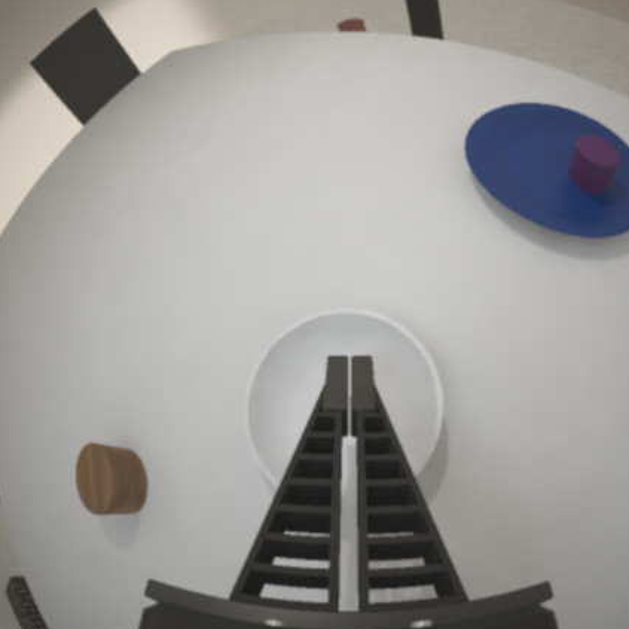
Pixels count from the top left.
Query: How far must the arm move sideways so the gripper is aligned with the cylinder at (594,164) in centimeters? Just the number. Use signs: + is right.
Result: 18
Query: Where's the cylinder at (110,479) relative to the claw, left or right?
Result: left
Query: What distance lies between the plate at (539,170) and the tips of the gripper in centimeters? Just the number.
Result: 22
Query: Up or down in the image to point at the cylinder at (594,164)?
Result: up
Query: Which way and how far, horizontally and vertically, to line the fingers up with the bowl at (302,378) in centimeters? Just the number. Count right and down as positive.
Result: (-3, 3)
Query: how far forward along the approach axis is the bowl at (302,378) relative to the finger tips
Answer in centimeters. Just the number.
Result: 3
Query: Measured only along the gripper's pointing direction, how far away from the fingertips is point (63,406) in centimeters? Just the number.
Result: 5
Query: quick one: wrist camera frame, up or down for the fingers to point at the cylinder at (110,479)
Result: down
